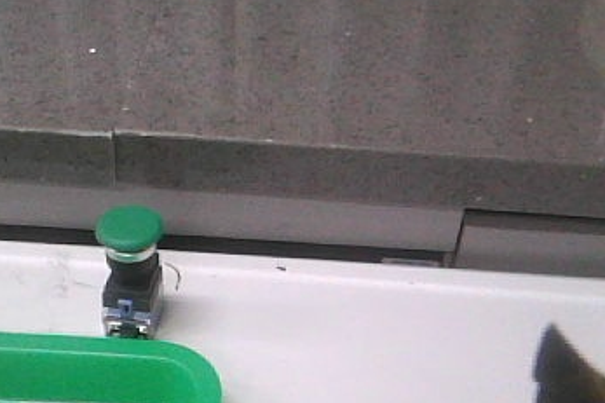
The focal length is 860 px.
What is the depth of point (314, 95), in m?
0.576
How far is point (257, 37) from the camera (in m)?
0.648
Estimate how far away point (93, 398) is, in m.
0.470
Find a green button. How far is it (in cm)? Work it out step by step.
Pixel: (126, 227)
Opposite edges: (96, 229), (163, 229)
Apparent size = 163 - 96 = 67 px
Actual size ~ 3.7 cm
Depth = focal length * actual size / apparent size = 860 * 3.7 / 67 = 47.5 cm
